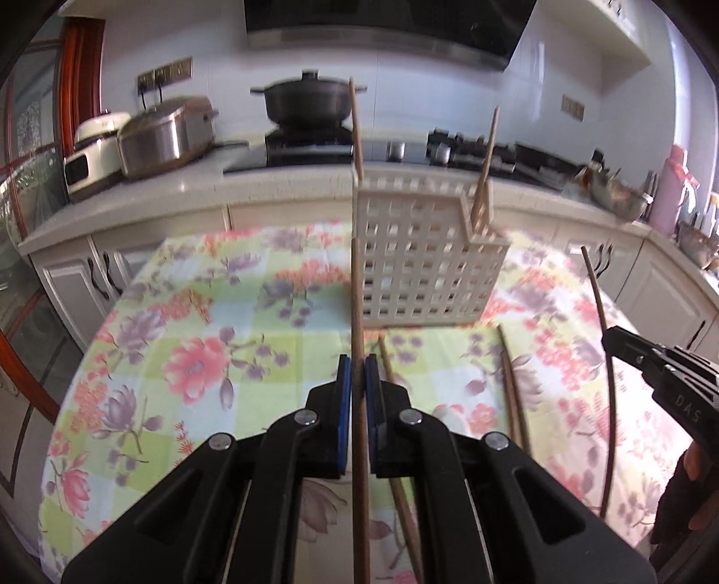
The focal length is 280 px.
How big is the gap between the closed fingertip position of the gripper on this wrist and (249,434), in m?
0.13

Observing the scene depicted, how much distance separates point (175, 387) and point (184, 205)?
34.3 cm

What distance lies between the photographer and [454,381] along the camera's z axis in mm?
237

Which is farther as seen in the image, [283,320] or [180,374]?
[283,320]

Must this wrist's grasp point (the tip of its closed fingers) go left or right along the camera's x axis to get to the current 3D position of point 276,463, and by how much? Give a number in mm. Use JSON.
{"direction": "left", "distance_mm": 19}

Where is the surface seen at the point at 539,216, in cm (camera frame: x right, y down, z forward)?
(41.8, -18.3, 52.2)

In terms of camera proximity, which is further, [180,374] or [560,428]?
[180,374]

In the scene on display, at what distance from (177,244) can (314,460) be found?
0.52m

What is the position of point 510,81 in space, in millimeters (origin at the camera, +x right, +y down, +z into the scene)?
(630, -888, 760)

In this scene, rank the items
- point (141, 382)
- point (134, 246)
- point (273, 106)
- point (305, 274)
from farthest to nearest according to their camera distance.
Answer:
point (273, 106)
point (134, 246)
point (305, 274)
point (141, 382)

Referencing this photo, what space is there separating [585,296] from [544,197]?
248 millimetres

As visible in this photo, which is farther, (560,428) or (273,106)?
(273,106)

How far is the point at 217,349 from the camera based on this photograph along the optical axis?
25.4 cm

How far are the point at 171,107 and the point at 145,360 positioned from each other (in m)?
0.67

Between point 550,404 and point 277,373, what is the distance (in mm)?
267

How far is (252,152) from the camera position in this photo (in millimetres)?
611

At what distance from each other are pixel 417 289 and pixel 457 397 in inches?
4.21

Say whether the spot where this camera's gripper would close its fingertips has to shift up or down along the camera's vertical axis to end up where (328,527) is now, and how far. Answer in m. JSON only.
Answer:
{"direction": "down", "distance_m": 0.120}

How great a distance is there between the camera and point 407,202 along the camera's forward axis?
0.20 metres

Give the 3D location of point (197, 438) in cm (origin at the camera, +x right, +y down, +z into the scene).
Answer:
(-13.2, 11.7, 17.6)

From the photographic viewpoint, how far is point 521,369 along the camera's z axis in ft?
0.81

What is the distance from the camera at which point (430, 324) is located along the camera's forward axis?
295 mm

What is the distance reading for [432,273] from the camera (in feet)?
0.81

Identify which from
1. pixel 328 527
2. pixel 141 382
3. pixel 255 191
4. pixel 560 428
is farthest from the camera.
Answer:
pixel 255 191

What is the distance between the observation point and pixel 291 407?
0.21 meters

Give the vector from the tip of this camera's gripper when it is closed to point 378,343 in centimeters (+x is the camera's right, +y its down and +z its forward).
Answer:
(2.0, 1.3, 14.1)

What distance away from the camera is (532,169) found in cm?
81.2
